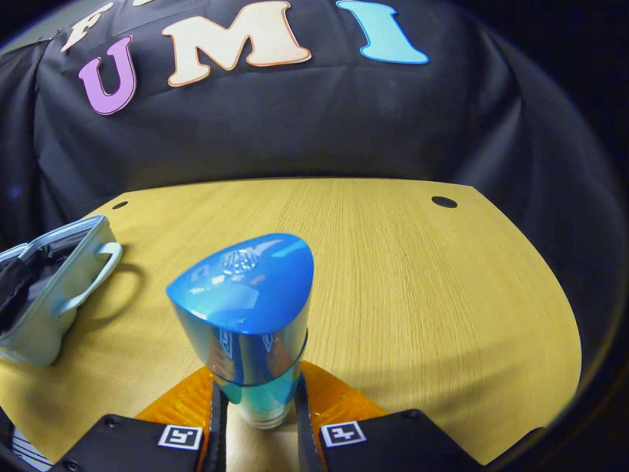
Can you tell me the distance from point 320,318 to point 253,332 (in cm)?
18.5

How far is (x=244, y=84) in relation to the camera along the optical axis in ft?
1.59

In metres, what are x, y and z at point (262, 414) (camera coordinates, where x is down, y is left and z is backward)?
(0.098, 0.020, -0.089)

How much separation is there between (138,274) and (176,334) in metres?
0.16

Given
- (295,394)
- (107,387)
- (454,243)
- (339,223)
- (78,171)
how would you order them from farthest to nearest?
(78,171) > (339,223) > (454,243) > (107,387) > (295,394)

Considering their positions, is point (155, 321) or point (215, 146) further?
point (215, 146)

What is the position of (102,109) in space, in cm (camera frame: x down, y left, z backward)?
(-51.6, 63.8, -47.4)

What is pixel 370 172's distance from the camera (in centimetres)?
60.3

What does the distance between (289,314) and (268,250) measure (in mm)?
25

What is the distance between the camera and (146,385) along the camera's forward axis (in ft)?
0.47

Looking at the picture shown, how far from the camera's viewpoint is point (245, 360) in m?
0.06

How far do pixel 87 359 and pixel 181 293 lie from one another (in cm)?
25.9

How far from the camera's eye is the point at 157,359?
6.74 inches

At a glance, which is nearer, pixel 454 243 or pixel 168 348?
pixel 168 348

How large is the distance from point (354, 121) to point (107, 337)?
2.132 feet

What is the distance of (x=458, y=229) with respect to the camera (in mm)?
370

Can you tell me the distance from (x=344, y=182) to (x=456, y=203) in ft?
0.89

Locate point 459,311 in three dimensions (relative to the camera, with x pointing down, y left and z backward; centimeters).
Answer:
(8.2, -16.0, -22.0)

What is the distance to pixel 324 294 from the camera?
258mm

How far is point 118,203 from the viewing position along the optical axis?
0.62 m

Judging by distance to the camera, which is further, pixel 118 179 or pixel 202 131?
pixel 118 179

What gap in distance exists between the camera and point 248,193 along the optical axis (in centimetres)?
55.5

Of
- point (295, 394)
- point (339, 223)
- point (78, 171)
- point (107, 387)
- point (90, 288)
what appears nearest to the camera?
point (295, 394)
